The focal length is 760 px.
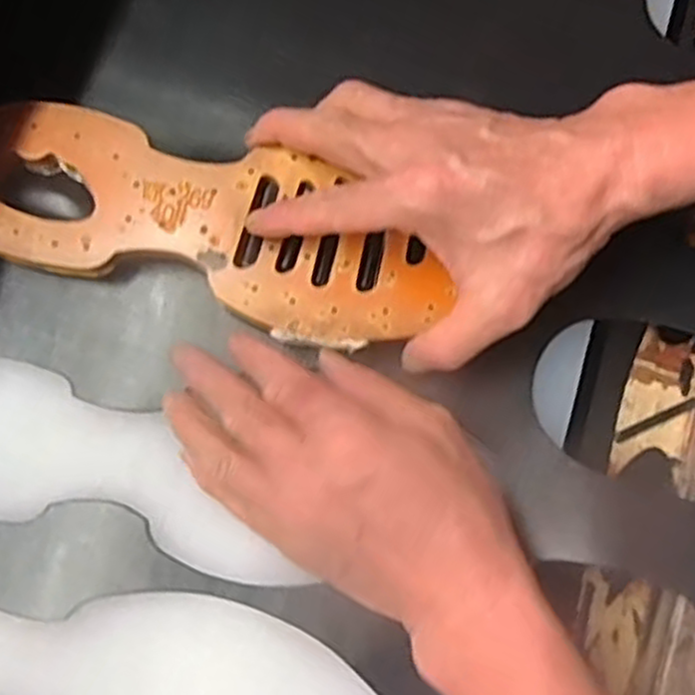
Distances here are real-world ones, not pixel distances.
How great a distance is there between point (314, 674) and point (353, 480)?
0.10 meters

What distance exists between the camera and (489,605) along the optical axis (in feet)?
0.97

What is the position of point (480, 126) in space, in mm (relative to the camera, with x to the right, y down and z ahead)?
(55, -92, 319)

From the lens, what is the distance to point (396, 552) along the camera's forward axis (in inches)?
11.94

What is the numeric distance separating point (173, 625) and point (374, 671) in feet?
0.30

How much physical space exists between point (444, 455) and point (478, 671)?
84mm

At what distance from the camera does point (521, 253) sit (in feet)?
1.02

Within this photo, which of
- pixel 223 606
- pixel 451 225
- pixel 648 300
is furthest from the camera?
pixel 648 300

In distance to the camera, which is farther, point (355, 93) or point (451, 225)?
point (355, 93)

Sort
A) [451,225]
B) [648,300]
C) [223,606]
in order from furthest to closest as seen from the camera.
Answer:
[648,300]
[223,606]
[451,225]

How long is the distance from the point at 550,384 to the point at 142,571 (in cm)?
21.1

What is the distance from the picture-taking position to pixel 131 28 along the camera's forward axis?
0.41m

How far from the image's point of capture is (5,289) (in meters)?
0.38

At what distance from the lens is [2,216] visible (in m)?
0.36

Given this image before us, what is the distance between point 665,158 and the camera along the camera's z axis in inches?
11.82

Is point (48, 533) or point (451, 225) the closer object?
point (451, 225)

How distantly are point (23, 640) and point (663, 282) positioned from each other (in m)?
0.35

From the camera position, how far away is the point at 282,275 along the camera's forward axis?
13.87 inches

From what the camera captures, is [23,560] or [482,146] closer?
[482,146]

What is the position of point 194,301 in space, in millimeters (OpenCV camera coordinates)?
(-76, -23, 372)

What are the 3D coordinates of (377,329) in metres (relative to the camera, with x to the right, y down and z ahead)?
(0.013, -0.008, 0.345)

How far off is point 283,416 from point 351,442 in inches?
1.52

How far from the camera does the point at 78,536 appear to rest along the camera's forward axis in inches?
13.80
